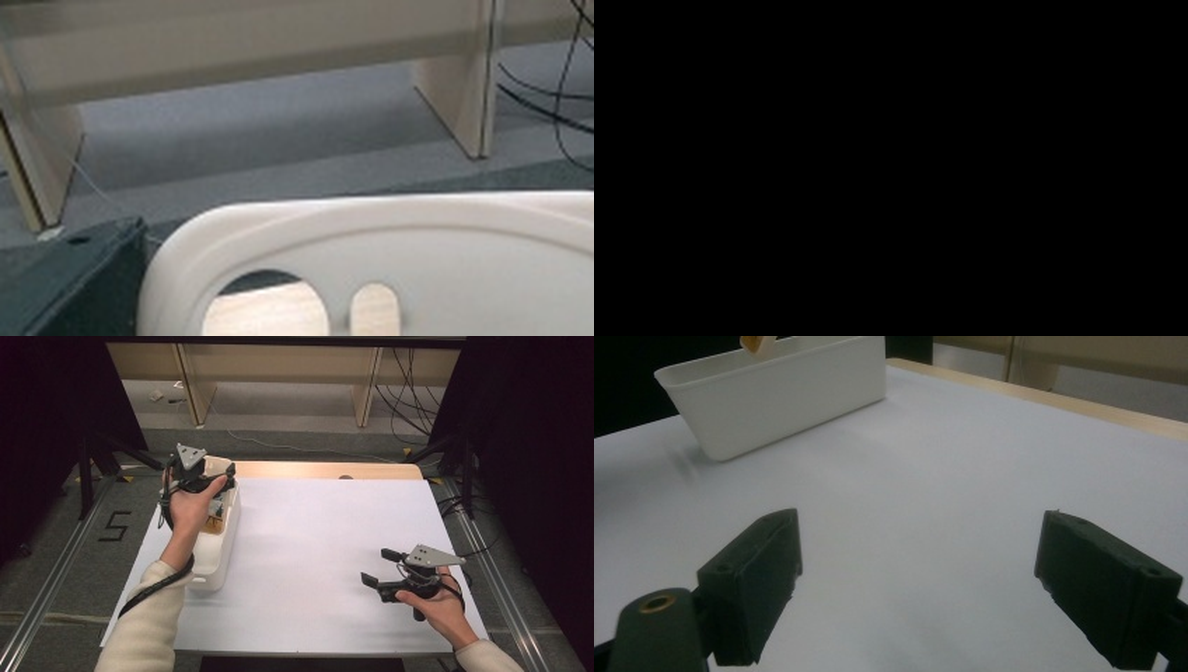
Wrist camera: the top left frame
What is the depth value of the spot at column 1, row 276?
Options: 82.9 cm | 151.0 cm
151.0 cm

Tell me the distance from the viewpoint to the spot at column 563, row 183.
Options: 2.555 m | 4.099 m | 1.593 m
1.593 m

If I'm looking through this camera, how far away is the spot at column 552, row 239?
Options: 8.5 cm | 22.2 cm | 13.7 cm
8.5 cm

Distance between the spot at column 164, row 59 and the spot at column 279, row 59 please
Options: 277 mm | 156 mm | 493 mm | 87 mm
277 mm

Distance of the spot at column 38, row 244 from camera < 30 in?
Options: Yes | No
No

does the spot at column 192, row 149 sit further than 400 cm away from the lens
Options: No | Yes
No

